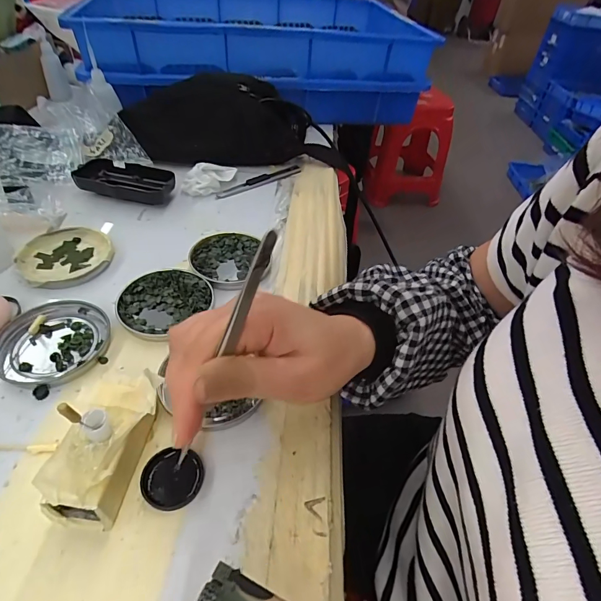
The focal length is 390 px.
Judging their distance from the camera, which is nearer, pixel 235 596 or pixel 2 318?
pixel 235 596

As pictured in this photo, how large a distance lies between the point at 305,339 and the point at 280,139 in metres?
0.41

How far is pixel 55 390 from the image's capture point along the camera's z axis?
27.8 centimetres

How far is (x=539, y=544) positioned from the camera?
6.26 inches

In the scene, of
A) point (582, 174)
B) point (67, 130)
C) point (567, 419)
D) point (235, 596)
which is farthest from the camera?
point (67, 130)

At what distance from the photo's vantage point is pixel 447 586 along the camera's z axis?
245mm

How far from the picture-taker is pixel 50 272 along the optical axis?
14.17 inches

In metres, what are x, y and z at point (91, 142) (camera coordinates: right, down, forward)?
(-0.281, -0.212, 0.519)

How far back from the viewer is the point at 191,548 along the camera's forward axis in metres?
0.22

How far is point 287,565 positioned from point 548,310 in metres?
0.20

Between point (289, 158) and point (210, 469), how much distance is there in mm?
434

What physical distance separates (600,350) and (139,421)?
0.24m

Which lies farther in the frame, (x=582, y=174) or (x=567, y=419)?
(x=582, y=174)

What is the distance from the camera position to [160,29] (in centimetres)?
51.3

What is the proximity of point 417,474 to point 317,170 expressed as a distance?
405 mm

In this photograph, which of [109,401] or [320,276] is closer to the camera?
[109,401]

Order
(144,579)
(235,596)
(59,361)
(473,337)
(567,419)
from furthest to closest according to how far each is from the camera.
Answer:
(473,337)
(59,361)
(144,579)
(567,419)
(235,596)

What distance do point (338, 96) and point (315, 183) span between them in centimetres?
19.3

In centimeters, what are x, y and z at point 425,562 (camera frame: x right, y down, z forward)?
(8.3, 17.5, 26.2)

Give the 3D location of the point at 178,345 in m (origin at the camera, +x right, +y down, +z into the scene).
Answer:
(-0.065, 0.024, 0.208)

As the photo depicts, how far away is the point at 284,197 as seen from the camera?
0.48 m

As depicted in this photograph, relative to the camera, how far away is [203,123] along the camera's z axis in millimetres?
498

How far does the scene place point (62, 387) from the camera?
0.921ft
